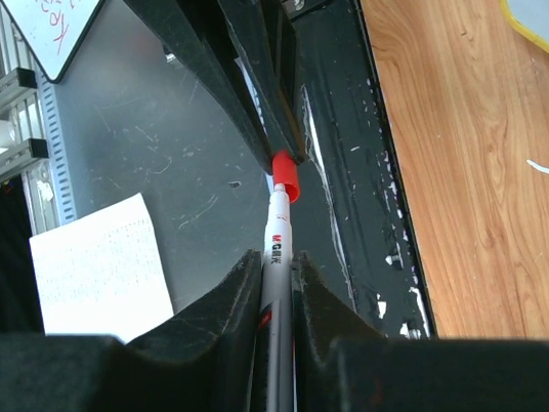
Q1. Answer this for the image: the spot at (143, 233) closer to the camera than the spot at (200, 399)?
A1. no

Q2. Looking at this photo, what's the depth of the spot at (153, 206)? Measure in centimetres. Don't use digits.
A2. fifty-five centimetres

Q3. What is the distance between the camera and the spot at (359, 106)? Measure in centimetres. Don't use digits.
A3. thirty-nine centimetres

Q4. Compute the depth of the spot at (338, 251) in camera coordinates. Measure in centimetres. Don't use digits.
A4. forty-one centimetres

Q5. The spot at (168, 97) is how far from the camera? Measure in centimetres. Don't use digits.
A5. fifty-three centimetres

Q6. how far away is the spot at (200, 399) from the spot at (359, 106)
Measure in centimetres. Don't use digits.
A6. thirty-seven centimetres

Q7. What's the depth to the spot at (116, 282)? Measure in centimetres. Don't use digits.
A7. fifty-nine centimetres

